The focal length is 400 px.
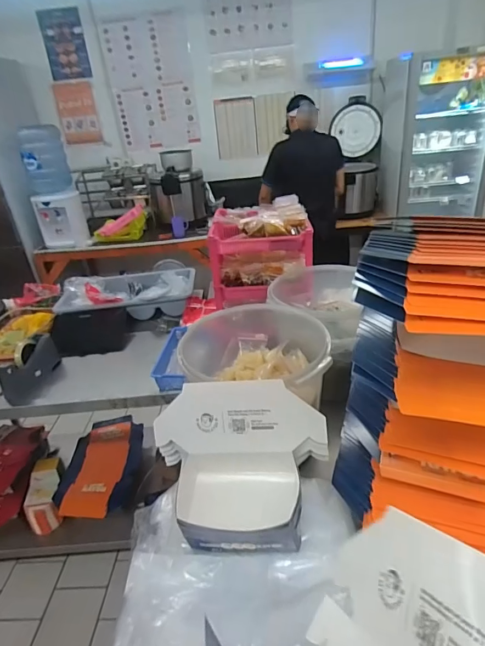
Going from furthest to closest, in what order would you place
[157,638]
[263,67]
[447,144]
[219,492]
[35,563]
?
1. [263,67]
2. [447,144]
3. [35,563]
4. [219,492]
5. [157,638]

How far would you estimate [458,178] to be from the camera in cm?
222.3

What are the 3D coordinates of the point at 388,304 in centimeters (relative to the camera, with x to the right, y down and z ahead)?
(16.6, -2.1, 45.2)

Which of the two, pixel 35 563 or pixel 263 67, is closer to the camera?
pixel 35 563

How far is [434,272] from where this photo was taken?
1.406 feet

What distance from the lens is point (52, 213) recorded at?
2221mm

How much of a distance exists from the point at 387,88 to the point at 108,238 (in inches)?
73.75

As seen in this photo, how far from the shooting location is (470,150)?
7.075 ft

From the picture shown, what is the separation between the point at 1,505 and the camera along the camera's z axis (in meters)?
1.372

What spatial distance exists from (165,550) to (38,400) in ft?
2.290

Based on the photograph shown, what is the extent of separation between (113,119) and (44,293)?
1.590 meters

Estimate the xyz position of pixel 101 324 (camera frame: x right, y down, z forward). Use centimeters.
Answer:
(-45.9, 0.6, 129.6)

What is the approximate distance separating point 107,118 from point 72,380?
1.996m

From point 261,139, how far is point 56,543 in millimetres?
2460

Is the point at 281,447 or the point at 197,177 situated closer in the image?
the point at 281,447

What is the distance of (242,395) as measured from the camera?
649 millimetres

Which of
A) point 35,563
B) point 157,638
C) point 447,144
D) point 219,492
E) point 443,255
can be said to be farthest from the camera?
point 447,144

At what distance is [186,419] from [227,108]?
239.6 cm

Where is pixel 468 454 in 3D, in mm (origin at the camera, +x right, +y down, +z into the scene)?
(319, 186, 563)

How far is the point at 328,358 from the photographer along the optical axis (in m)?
0.705

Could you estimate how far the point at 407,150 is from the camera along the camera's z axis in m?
2.147

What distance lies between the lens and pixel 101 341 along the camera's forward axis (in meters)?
1.282

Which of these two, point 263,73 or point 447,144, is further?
point 263,73
